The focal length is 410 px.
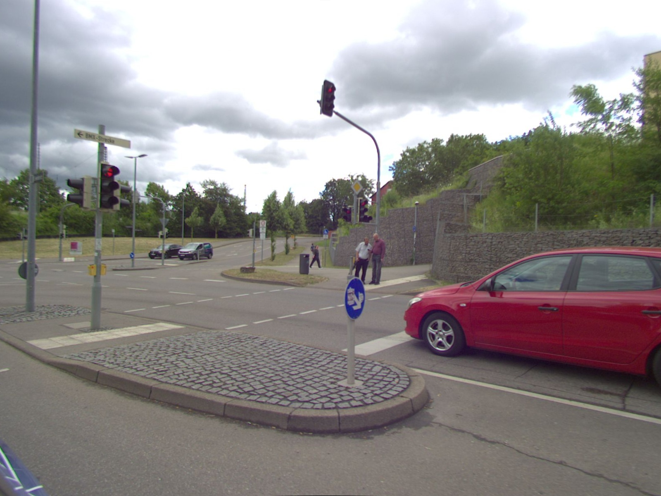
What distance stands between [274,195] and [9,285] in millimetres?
23527

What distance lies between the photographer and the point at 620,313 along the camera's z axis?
4.23 metres

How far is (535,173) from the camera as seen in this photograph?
1439 centimetres

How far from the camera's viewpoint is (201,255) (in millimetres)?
44605

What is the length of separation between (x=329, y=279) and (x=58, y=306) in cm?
939

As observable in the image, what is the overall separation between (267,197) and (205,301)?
27.9 metres

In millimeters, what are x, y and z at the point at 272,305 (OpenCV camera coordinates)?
(-1450, 1407, 10341)

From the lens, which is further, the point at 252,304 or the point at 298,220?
the point at 298,220

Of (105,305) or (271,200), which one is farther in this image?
(271,200)

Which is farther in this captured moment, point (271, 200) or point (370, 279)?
point (271, 200)

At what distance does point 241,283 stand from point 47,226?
201 ft

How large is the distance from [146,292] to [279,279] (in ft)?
16.1

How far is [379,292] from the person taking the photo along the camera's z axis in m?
12.9

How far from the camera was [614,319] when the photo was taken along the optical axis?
13.9 feet

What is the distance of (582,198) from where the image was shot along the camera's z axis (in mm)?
15301

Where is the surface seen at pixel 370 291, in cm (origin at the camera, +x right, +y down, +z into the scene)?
(130, 135, 1330)

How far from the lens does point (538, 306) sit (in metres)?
4.83

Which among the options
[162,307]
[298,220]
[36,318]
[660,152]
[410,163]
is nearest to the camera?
[36,318]

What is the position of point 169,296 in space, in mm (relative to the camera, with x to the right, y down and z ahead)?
(-4936, 1440, 12552)

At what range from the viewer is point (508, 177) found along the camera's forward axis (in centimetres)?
1806

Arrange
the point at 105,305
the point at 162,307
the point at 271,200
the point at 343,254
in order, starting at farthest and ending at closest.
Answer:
the point at 271,200
the point at 343,254
the point at 105,305
the point at 162,307

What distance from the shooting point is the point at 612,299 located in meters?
4.28

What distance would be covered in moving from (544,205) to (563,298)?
11.6 metres
